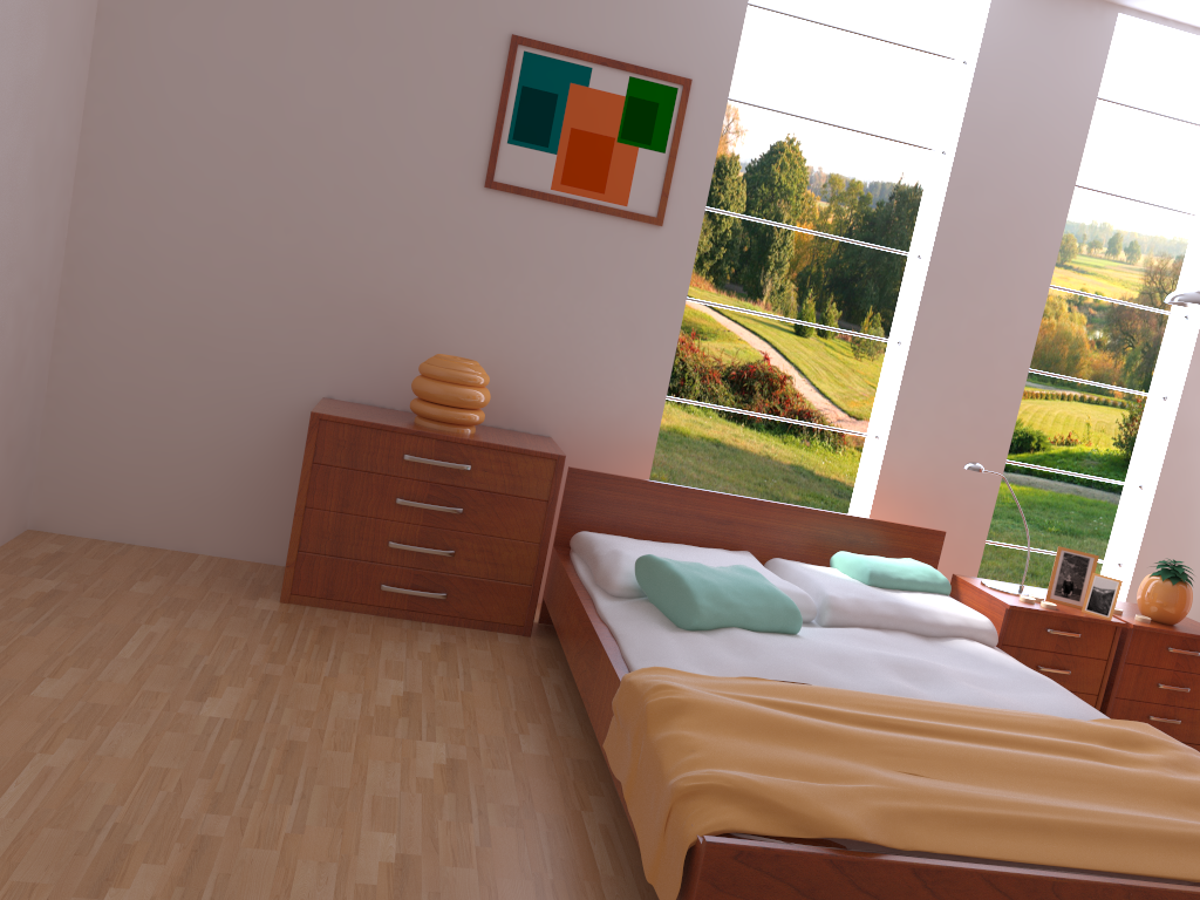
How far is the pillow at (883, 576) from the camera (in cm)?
355.2
